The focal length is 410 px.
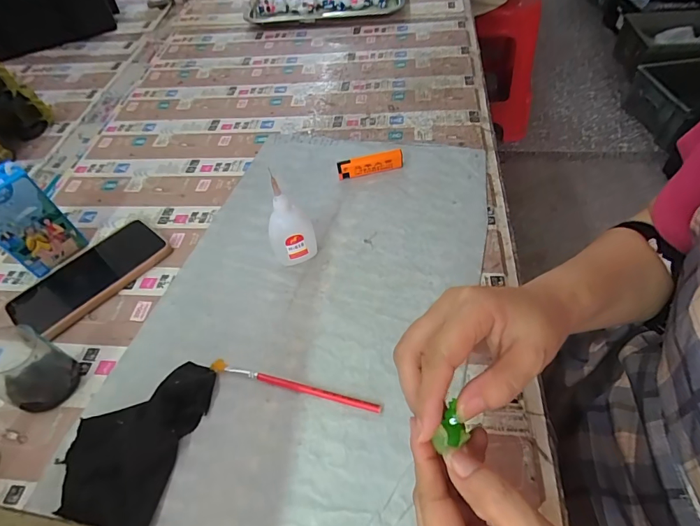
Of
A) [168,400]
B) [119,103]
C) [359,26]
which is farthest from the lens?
[359,26]

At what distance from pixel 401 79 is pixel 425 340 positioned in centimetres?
51.9

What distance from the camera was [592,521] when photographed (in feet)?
1.097

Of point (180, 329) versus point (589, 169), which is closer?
point (180, 329)

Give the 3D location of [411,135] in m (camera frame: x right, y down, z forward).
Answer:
(0.082, -0.171, 0.545)

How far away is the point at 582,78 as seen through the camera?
178.4cm

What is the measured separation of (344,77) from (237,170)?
0.814 ft

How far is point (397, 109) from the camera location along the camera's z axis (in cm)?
58.4

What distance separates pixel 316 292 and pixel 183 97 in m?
0.464

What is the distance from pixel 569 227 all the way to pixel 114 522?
54.41 inches

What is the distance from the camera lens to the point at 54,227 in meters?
0.444

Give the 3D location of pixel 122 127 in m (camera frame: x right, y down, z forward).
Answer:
(-0.352, -0.209, 0.629)

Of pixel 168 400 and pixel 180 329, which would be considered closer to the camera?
pixel 168 400

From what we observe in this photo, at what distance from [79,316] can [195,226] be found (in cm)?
14.9

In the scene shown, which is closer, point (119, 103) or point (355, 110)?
point (355, 110)

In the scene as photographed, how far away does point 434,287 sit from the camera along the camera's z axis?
392 mm

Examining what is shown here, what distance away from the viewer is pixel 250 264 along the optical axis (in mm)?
433

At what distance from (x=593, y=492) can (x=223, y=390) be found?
12.54 inches

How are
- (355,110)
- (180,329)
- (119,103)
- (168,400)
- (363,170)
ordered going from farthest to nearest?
1. (119,103)
2. (355,110)
3. (363,170)
4. (180,329)
5. (168,400)

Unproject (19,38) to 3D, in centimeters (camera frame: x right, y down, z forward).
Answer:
(-64.7, -44.0, 79.8)

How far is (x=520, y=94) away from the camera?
144.3 cm

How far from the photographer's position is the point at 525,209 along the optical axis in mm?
1394

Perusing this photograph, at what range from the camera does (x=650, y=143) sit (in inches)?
58.71
